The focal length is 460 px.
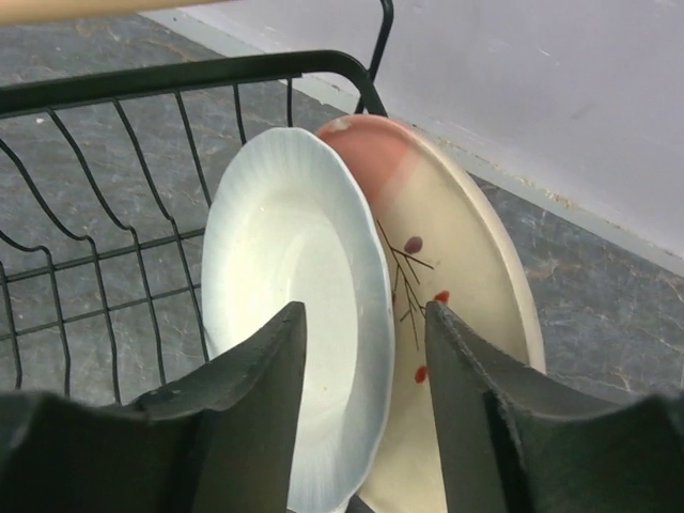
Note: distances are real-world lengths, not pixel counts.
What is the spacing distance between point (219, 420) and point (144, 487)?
1.4cm

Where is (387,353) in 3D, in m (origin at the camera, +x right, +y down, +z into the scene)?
(0.016, 0.034, 0.162)

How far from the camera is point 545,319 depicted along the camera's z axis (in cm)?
35.4

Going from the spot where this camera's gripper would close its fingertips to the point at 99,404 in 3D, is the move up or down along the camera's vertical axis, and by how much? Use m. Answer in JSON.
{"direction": "down", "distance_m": 0.078}

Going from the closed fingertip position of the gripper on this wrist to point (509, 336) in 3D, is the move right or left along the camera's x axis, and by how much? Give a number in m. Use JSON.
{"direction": "right", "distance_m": 0.049}

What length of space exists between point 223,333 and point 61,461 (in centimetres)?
25.1

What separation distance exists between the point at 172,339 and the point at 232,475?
0.895 feet

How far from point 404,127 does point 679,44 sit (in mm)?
196

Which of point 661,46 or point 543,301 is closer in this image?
point 661,46

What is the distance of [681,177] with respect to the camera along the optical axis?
32.8cm

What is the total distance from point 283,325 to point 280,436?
0.028 metres

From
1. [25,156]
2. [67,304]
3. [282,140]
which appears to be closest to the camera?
[282,140]

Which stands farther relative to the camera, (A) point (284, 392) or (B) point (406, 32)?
(B) point (406, 32)

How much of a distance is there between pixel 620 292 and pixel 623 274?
0.018m

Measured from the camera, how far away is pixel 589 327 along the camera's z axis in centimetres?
35.7

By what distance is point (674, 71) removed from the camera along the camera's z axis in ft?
0.871

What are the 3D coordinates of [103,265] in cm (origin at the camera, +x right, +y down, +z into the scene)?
(-16.6, 0.6, 33.1)

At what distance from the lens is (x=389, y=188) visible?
0.191m

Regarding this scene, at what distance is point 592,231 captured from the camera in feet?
1.278

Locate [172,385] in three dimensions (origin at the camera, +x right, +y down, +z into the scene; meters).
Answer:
(-0.031, 0.023, 0.085)

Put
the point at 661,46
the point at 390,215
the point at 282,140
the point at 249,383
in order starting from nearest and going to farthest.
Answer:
the point at 249,383
the point at 390,215
the point at 282,140
the point at 661,46

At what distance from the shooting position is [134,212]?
0.346 m

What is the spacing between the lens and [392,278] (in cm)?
19.3

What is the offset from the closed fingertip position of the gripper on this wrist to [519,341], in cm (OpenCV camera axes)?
(5.1, 1.1, 0.1)

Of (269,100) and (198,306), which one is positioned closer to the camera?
(198,306)

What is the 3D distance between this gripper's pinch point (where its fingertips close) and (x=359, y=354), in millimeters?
32

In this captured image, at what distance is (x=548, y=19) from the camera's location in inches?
10.84
